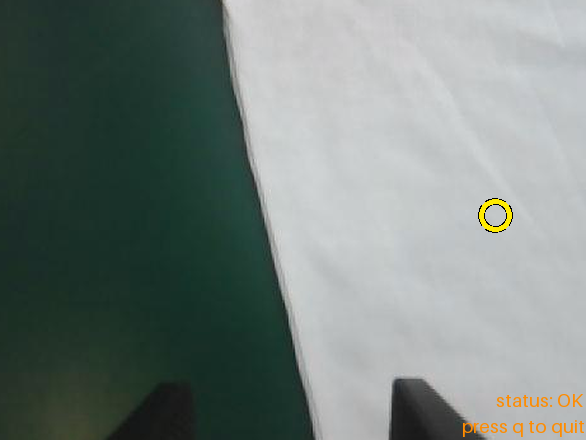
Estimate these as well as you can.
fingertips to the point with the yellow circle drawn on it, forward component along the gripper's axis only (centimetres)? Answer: 13.8 centimeters
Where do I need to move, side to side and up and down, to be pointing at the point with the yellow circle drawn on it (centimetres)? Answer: 8.2 centimeters to the right, 0.0 centimeters up
